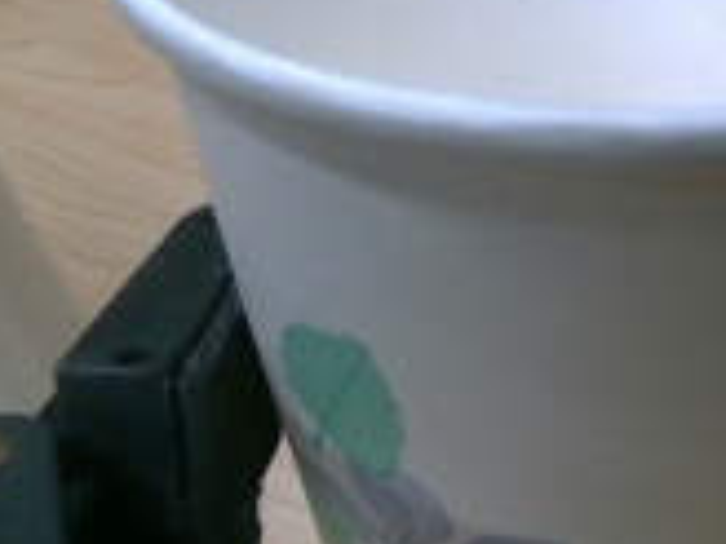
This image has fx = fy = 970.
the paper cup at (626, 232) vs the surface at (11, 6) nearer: The paper cup at (626, 232)
